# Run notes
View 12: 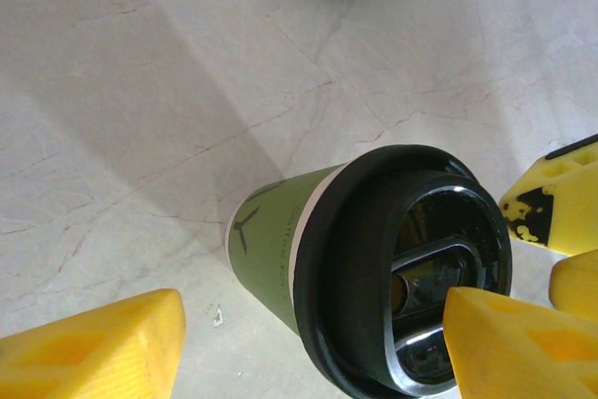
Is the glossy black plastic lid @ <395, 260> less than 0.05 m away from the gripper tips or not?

yes

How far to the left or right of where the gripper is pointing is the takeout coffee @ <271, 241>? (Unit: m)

left 0.015 m

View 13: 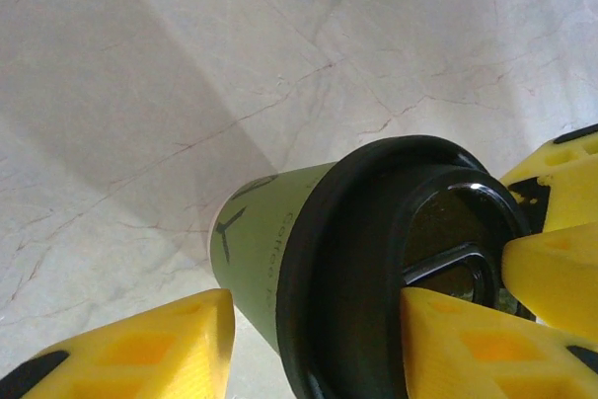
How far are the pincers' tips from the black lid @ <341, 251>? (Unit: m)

~0.017 m

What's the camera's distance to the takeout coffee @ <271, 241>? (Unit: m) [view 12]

~0.146 m

